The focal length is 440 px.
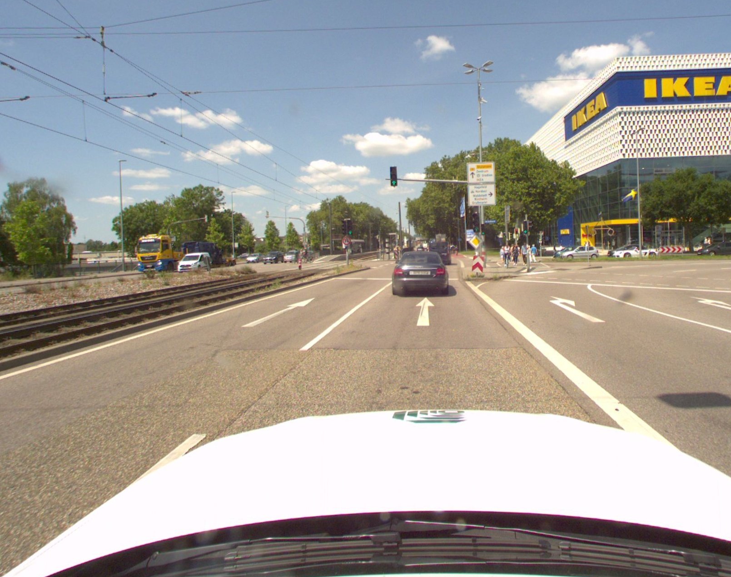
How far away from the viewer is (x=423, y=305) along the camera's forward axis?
455 inches

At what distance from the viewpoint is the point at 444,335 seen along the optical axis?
759 cm

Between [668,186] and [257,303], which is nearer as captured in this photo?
[257,303]

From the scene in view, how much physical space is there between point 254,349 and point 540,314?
594 cm

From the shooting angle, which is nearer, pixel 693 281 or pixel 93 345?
pixel 93 345

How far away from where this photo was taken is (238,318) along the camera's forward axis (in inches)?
405

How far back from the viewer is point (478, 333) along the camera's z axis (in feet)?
25.1

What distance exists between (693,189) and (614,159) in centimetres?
2324

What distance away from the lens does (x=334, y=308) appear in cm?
1149

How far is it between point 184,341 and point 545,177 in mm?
60648

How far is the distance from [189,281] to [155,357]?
2122 cm

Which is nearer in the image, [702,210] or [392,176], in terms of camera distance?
[392,176]

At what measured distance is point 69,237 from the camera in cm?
7575

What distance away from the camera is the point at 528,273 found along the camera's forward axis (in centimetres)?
2456

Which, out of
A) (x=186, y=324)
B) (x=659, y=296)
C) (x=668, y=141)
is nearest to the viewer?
(x=186, y=324)

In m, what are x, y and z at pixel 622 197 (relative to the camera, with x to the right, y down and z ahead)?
(39.23, -13.42, 61.45)

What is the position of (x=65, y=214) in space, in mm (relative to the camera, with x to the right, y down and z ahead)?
(-46471, -11929, 75632)

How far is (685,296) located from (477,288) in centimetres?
655

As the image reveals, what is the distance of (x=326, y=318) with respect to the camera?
983cm

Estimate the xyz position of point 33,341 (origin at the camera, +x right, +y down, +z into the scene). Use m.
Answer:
(-6.62, 0.99, 10.08)

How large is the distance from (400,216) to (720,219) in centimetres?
4547

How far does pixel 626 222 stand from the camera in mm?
67302

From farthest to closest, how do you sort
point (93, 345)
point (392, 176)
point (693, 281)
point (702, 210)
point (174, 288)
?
1. point (702, 210)
2. point (392, 176)
3. point (174, 288)
4. point (693, 281)
5. point (93, 345)
